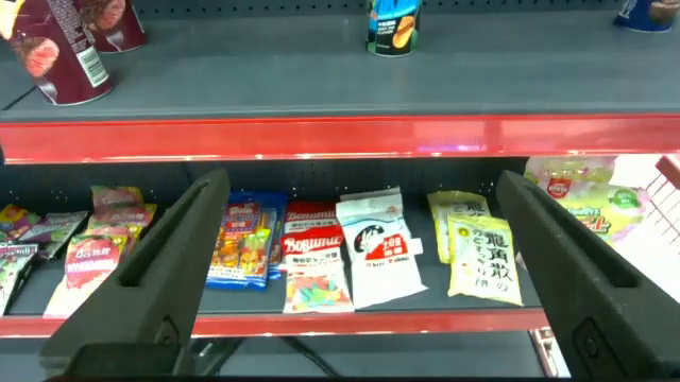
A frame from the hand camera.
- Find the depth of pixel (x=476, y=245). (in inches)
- Pixel (x=476, y=245) sits about 27.4 inches away.
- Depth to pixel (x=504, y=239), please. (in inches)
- Around 28.0 inches.
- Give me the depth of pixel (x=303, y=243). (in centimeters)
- It's about 68.5 centimeters away.
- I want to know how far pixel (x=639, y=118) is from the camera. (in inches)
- Around 12.9 inches.
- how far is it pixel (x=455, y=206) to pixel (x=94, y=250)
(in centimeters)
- I get 75.3 centimeters.
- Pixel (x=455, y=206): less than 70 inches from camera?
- Yes
